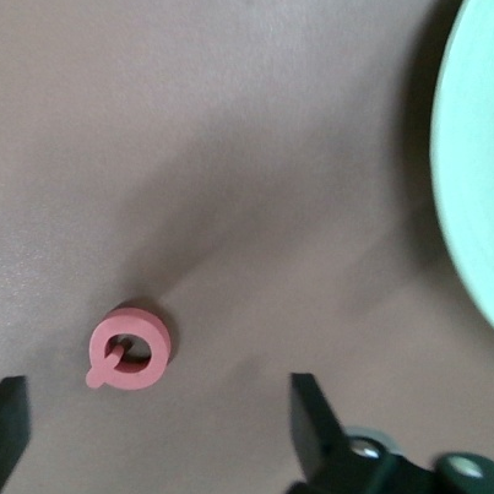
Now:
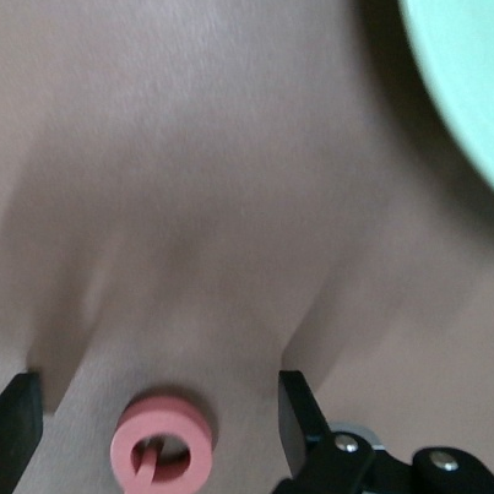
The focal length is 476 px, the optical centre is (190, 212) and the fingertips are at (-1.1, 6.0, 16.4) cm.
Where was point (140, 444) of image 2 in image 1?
[116, 338]
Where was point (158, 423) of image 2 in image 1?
[134, 327]
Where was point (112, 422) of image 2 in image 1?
[100, 314]
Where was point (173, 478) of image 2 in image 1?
[131, 371]
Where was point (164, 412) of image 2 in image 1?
[141, 321]
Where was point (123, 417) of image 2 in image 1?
[109, 314]
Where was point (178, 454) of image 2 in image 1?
[141, 356]
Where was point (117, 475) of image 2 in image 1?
[90, 353]
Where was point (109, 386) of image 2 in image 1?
[108, 287]
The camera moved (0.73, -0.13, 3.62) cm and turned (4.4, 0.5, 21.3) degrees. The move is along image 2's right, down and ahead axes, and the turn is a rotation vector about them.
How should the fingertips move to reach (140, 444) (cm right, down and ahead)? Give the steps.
In image 1: (116, 338)
Lens distortion: small
Without the rotation = (116, 338) rotated by (-4.4, -0.5, -21.3) degrees = (169, 397)
Disparity in y = 397 − 444 = -47 px
Pixels from centre = 397 − 212 = 185 px
Depth = (focal length × move down − pixels from centre × move ahead) ÷ disparity = (476 × (-0.13) − 185 × 3.62) ÷ (-47) = (-61.88 − 669.7) ÷ (-47) = -731.58 ÷ (-47) = 15.6 cm
Right of the camera = (x − centre x) × depth ÷ focal length = (140 − 190) × 15.6 ÷ 476 = -1.6 cm
Down from the camera = (y − centre y) × depth ÷ focal length = (444 − 212) × 15.6 ÷ 476 = 7.6 cm
Offset = (right, down, depth) − fingertips = (-1.6, 7.6, 15.6) − (-1.1, 6.0, 16.4) = (-0.5, 1.6, -0.8) cm
Would the fingertips close on that exact spot? maybe
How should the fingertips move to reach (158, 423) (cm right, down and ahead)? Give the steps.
In image 1: (134, 327)
Lens distortion: small
Without the rotation = (134, 327) rotated by (-4.4, -0.5, -21.3) degrees = (182, 379)
Disparity in y = 379 − 423 = -44 px
Pixels from centre = 379 − 212 = 167 px
Depth = (focal length × move down − pixels from centre × move ahead) ÷ disparity = (476 × (-0.13) − 167 × 3.62) ÷ (-44) = (-61.88 − 604.54) ÷ (-44) = -666.42 ÷ (-44) = 15.1 cm
Right of the camera = (x − centre x) × depth ÷ focal length = (158 − 190) × 15.1 ÷ 476 = -1.0 cm
Down from the camera = (y − centre y) × depth ÷ focal length = (423 − 212) × 15.1 ÷ 476 = 6.7 cm
Offset = (right, down, depth) − fingertips = (-1.0, 6.7, 15.1) − (-1.1, 6.0, 16.4) = (0.1, 0.7, -1.3) cm
Would the fingertips close on that exact spot? yes
